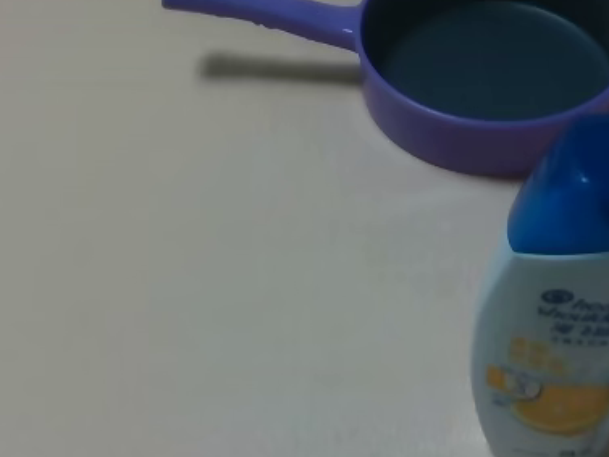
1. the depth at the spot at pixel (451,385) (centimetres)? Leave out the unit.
40.8
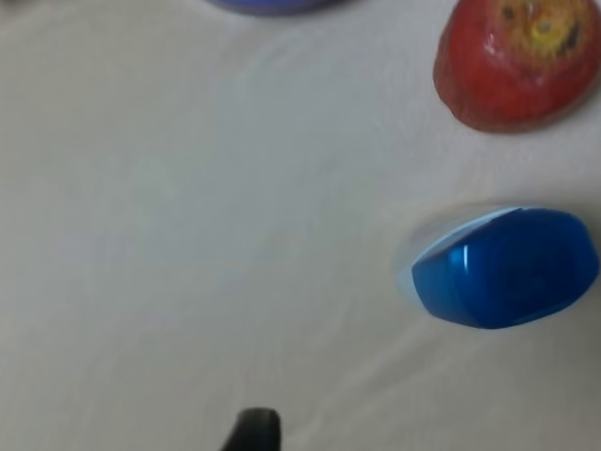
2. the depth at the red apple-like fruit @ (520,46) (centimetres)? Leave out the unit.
31.8
